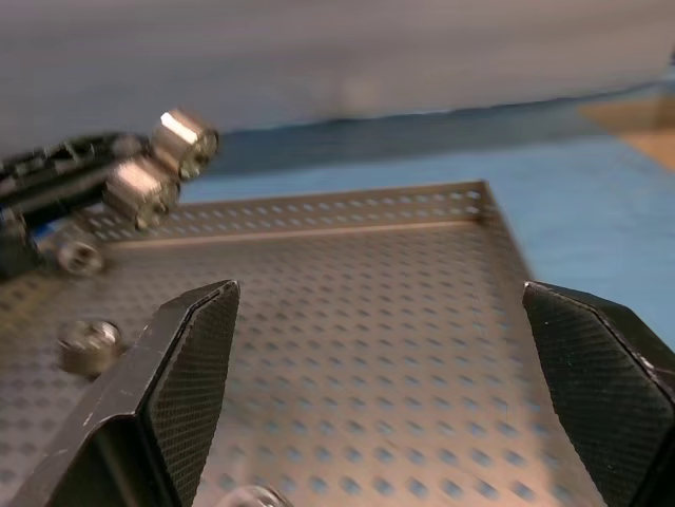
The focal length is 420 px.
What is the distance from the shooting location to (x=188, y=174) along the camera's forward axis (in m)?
0.199

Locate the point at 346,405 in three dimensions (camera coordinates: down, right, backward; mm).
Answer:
(80, 8, -227)

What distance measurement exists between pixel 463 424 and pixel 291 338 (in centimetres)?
12.1

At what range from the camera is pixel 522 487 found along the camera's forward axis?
17.6 centimetres

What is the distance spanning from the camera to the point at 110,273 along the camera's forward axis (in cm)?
38.8

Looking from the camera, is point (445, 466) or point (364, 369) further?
point (364, 369)

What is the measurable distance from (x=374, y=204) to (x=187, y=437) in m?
0.330

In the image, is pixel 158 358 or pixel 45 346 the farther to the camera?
pixel 45 346

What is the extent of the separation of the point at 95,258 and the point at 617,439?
17.65 inches

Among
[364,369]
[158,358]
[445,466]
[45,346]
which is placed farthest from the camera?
[45,346]

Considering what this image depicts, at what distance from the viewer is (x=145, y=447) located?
0.193 ft

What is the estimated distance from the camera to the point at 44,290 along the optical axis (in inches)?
14.62

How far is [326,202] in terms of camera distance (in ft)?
1.278

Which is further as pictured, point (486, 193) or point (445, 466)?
point (486, 193)

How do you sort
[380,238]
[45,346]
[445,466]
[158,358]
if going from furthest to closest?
[380,238]
[45,346]
[445,466]
[158,358]

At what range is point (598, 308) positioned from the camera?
7.8cm

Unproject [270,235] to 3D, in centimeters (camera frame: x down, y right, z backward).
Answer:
(-2.1, -5.9, -40.9)

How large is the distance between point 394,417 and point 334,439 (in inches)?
1.29

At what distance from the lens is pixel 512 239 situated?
0.288 m

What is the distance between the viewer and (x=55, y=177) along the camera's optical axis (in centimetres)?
19.0

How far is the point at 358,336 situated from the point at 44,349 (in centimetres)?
22.9

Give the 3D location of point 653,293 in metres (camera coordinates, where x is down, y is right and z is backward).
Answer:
(0.023, 0.208, -0.268)

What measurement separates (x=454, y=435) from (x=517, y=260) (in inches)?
5.05
